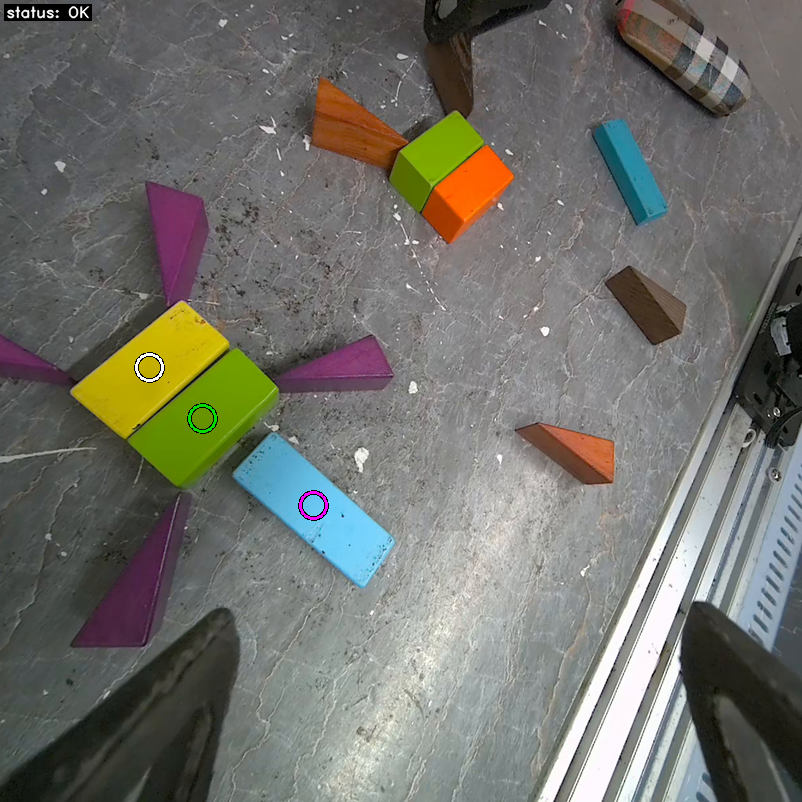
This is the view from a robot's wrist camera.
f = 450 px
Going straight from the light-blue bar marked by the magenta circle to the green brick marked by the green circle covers 3 inches.
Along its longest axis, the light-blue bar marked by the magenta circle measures 3 inches.
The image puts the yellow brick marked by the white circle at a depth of 8 inches.
